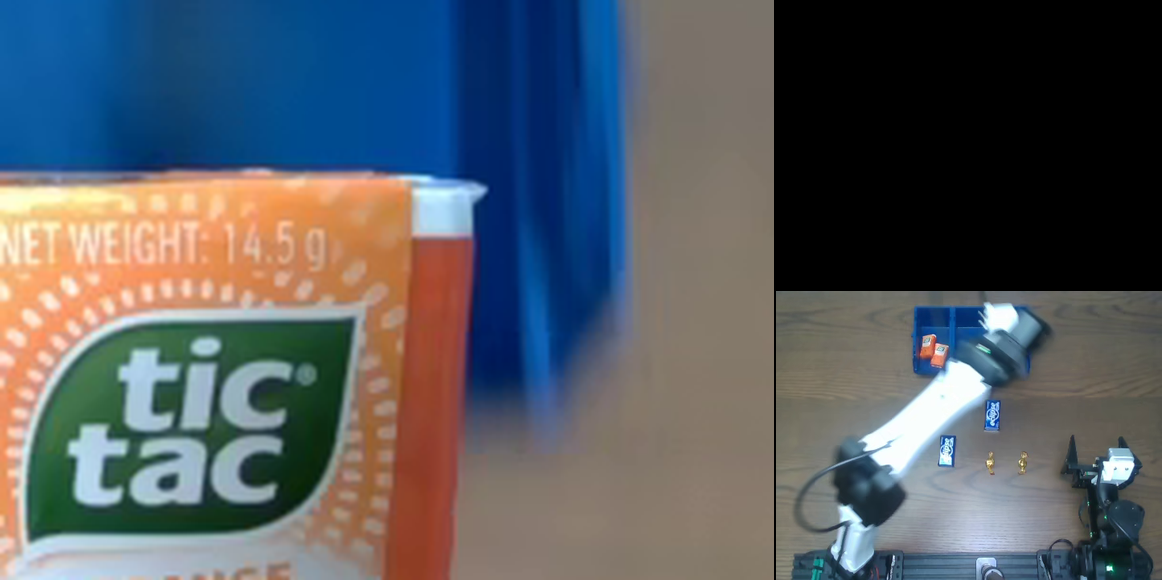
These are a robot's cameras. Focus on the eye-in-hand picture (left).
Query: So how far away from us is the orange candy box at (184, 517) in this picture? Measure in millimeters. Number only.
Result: 76
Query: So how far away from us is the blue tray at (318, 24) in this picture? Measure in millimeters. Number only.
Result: 320
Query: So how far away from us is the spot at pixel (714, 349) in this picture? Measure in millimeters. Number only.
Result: 339
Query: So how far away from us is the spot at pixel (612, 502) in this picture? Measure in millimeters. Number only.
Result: 323
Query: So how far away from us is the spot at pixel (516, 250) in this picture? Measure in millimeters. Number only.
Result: 269
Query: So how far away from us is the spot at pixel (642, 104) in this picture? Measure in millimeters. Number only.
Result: 348
